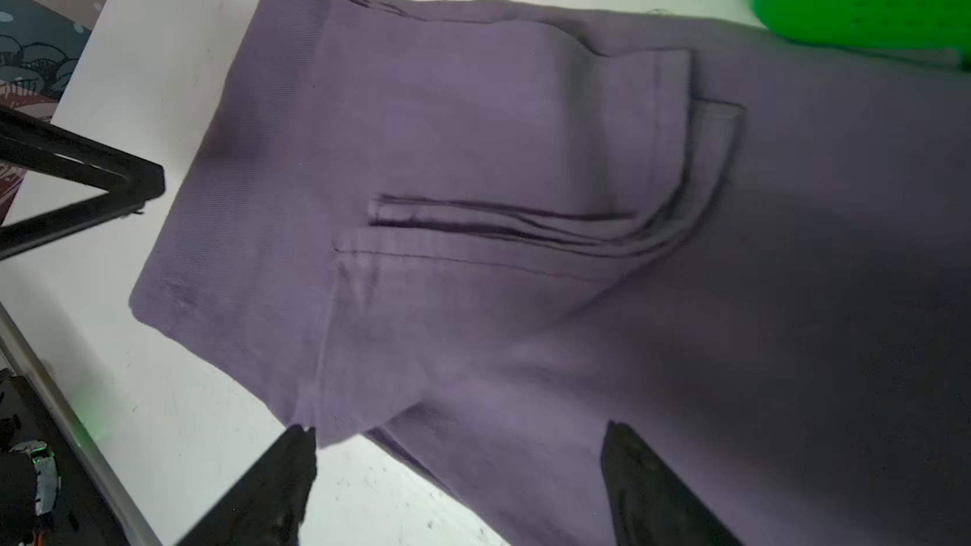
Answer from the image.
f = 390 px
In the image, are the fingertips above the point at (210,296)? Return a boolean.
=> false
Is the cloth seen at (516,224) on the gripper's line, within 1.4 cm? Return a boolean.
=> false
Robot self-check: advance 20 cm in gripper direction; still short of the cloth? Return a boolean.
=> false
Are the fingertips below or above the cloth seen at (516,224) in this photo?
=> below
